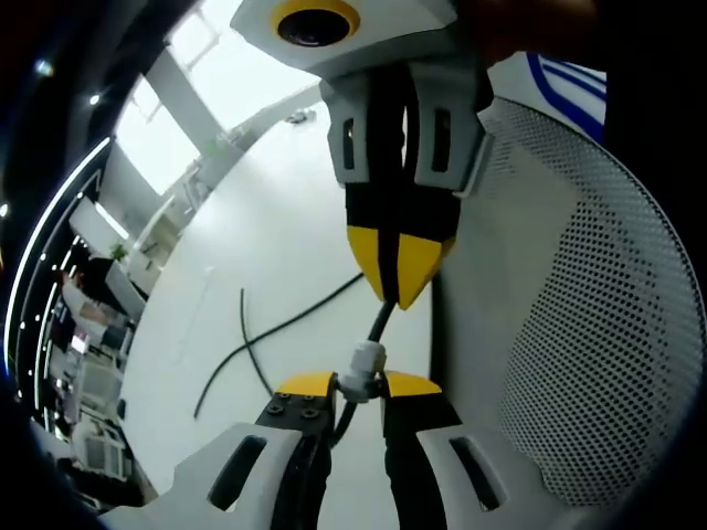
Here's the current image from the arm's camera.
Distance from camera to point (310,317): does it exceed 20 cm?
Yes
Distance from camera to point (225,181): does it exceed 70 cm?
Yes
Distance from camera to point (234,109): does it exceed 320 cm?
No
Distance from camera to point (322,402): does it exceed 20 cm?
No
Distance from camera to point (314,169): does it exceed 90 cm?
No
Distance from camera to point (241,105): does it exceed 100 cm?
Yes
